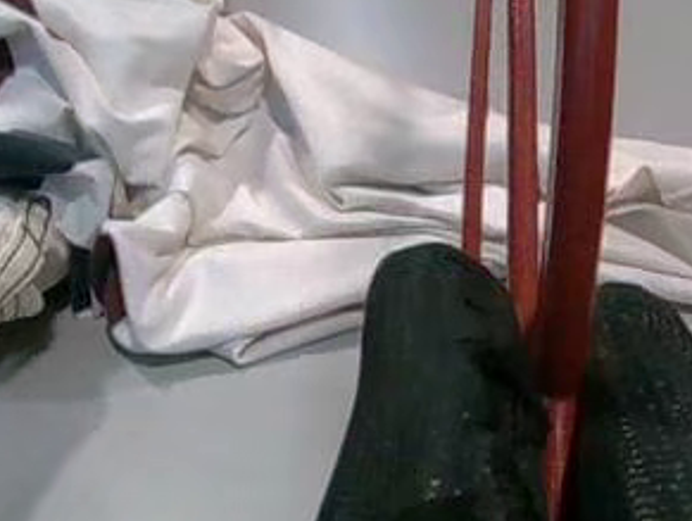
### Estimate the camera's range to the point at (174, 39).
345 millimetres.

### How long would a straight line from the point at (96, 462) to the point at (174, 39) be?
160 millimetres.

### How far does the point at (91, 319) sit from the point at (300, 358)?
71 millimetres.

### Need the closer of the point at (91, 319) and the point at (96, 462) to the camera.
The point at (96, 462).

### What is the distance between the camera and the point at (65, 386)?
277 millimetres.

### Is it the case that the point at (110, 231) lies farther from the camera than the point at (429, 291)?
Yes.

